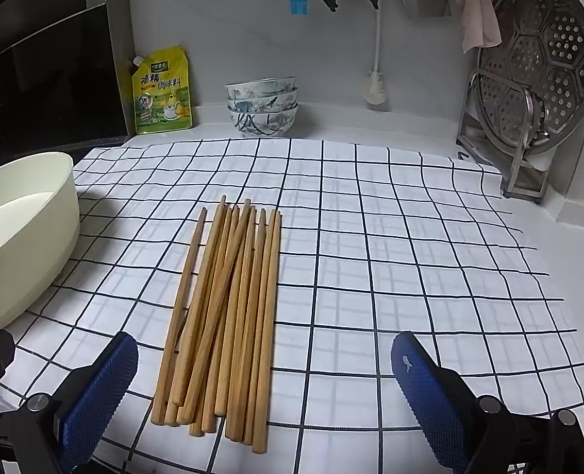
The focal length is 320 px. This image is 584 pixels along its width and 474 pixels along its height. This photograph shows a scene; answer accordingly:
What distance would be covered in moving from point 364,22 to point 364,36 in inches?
1.09

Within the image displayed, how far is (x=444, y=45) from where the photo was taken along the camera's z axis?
466 mm

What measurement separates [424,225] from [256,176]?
21.6 centimetres

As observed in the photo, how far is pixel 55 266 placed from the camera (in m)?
0.232

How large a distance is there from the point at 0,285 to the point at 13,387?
82mm

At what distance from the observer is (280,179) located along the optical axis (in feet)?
1.311

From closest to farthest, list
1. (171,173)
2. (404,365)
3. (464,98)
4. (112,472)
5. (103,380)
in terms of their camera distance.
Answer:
(103,380) < (404,365) < (112,472) < (171,173) < (464,98)

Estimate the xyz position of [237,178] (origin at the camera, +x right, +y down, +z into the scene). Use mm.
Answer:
(-69, -75, 398)

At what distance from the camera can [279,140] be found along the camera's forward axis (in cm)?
45.4

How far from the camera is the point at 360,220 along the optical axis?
33.1 centimetres

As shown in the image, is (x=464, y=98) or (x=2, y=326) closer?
(x=2, y=326)

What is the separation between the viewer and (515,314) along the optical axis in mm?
226

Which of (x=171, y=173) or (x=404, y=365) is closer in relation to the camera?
(x=404, y=365)

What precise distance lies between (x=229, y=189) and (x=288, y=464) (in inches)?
12.15

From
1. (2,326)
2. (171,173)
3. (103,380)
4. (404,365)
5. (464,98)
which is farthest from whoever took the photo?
(464,98)

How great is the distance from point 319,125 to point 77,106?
0.506 m

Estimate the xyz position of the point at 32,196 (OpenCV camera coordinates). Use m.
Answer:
(-0.361, -0.063, 0.333)

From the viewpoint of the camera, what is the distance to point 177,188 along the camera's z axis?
38.2 cm

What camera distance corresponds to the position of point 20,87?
0.467 meters

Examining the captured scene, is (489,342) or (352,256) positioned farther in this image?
(352,256)

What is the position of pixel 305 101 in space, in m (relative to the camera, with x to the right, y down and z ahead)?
(0.030, -0.261, 0.573)

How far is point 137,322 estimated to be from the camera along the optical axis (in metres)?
0.215

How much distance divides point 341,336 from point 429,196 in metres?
0.247
